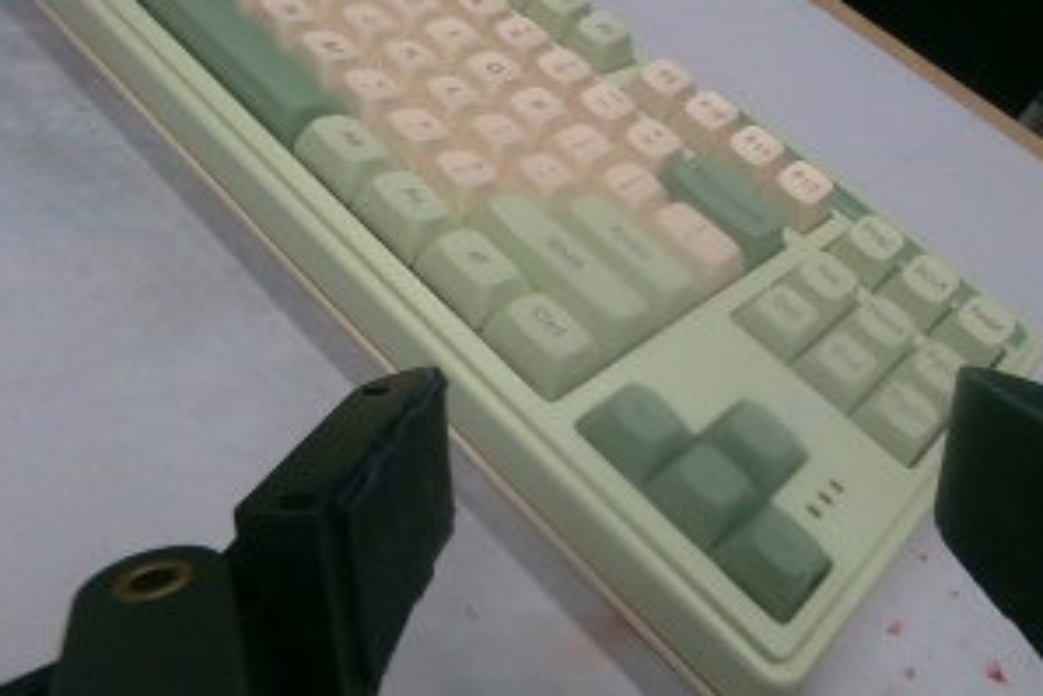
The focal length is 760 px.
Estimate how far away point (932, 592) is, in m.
0.192
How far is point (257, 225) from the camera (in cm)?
18.7
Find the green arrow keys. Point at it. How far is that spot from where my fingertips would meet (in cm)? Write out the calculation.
Where the fingertips would meet: pixel (695, 439), depth ≈ 11.2 cm
Green arrow keys: pixel (708, 484), depth ≈ 15.2 cm
Ahead = object depth − fingertip depth = 15.2 − 11.2 = 4.0 cm
Right of the fingertips ≈ 0.6 cm
Down from the fingertips ≈ 1.1 cm
Straight-line distance = √(ahead² + right² + down²) = √(4.0² + 0.6² + 1.1²) = 4.2 cm
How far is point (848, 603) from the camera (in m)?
0.154
